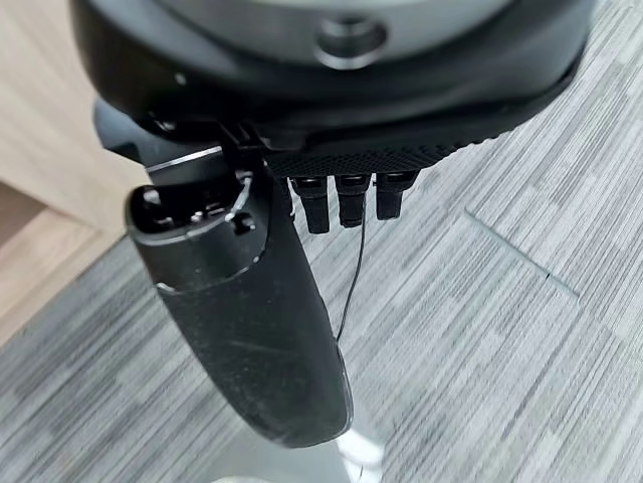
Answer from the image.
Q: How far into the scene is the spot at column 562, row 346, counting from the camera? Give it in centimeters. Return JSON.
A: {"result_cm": 54.9}
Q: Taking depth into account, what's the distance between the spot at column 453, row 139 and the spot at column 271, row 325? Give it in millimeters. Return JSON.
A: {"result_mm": 60}
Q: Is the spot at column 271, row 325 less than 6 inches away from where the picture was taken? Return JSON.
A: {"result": true}
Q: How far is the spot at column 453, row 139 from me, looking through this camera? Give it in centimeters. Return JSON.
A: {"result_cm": 6.2}
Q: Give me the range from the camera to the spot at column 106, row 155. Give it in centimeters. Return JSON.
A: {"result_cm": 42.2}
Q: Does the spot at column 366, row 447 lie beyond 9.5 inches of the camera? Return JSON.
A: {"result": true}
